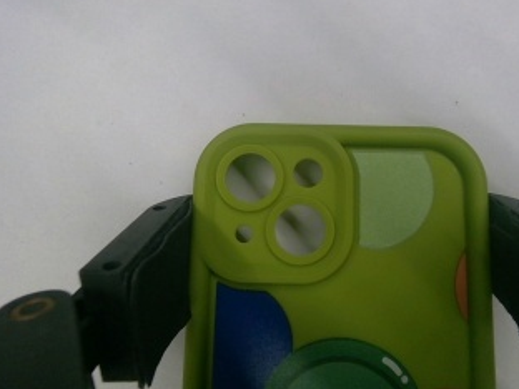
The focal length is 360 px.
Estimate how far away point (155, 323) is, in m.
0.066
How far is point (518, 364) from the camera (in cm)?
9.9
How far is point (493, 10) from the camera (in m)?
0.116
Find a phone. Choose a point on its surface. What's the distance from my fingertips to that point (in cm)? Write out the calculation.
Where the fingertips would meet: at (333, 212), depth ≈ 11.2 cm
Phone: at (341, 295), depth ≈ 8.1 cm
Ahead = object depth - fingertip depth = 8.1 - 11.2 = -3.1 cm
Right of the fingertips ≈ -0.1 cm
Down from the fingertips ≈ 1.7 cm
Distance = √(ahead² + right² + down²) = √((-3.1)² + (-0.1)² + 1.7²) = 3.5 cm
